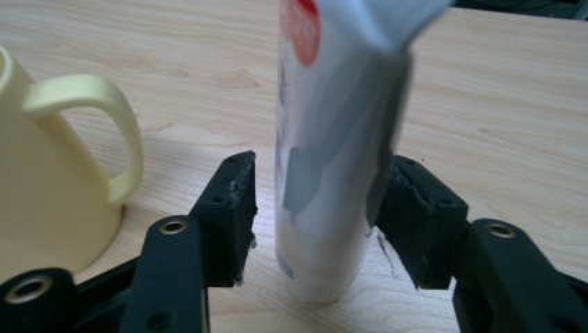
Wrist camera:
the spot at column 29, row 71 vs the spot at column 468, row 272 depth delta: 8.6 inches.
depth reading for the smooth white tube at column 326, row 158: 2.5 inches.
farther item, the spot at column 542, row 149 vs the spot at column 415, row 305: The spot at column 542, row 149.
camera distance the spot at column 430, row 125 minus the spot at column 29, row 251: 3.2 inches.
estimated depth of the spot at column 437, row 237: 2.9 inches.
